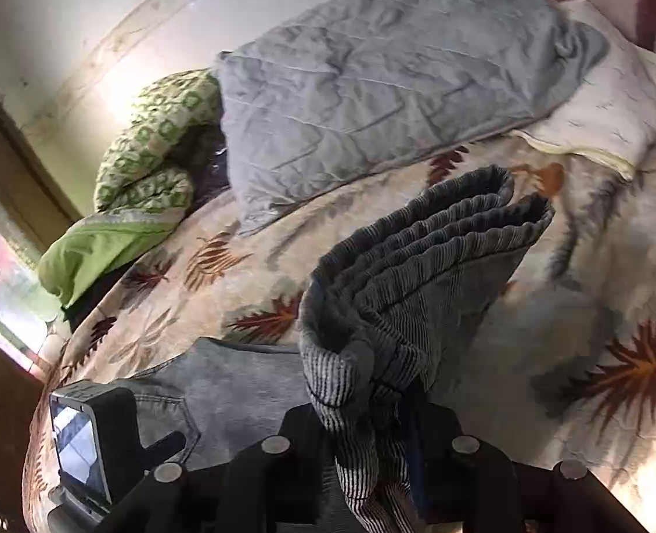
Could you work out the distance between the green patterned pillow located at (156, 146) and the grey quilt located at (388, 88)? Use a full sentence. The green patterned pillow located at (156, 146) and the grey quilt located at (388, 88) are 48.6 centimeters apart.
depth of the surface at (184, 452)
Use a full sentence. The range from the camera to the surface at (184, 452) is 30.3 centimeters.
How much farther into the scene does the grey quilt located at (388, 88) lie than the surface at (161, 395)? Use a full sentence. Relative to the surface at (161, 395), the grey quilt located at (388, 88) is further back by 8.6 centimeters.
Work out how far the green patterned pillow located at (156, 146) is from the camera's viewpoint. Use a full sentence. The green patterned pillow located at (156, 146) has a depth from the camera of 65.2 centimeters.
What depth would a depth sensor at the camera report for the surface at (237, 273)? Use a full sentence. The z-distance from the camera to the surface at (237, 273) is 52.3 centimeters.
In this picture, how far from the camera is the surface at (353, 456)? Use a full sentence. In camera coordinates, the surface at (353, 456) has a depth of 9.0 centimeters.
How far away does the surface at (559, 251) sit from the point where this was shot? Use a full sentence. In this image, the depth of the surface at (559, 251) is roughly 29.0 centimeters.
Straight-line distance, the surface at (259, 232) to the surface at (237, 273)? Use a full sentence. The estimated distance from the surface at (237, 273) to the surface at (259, 232) is 9.3 centimeters.
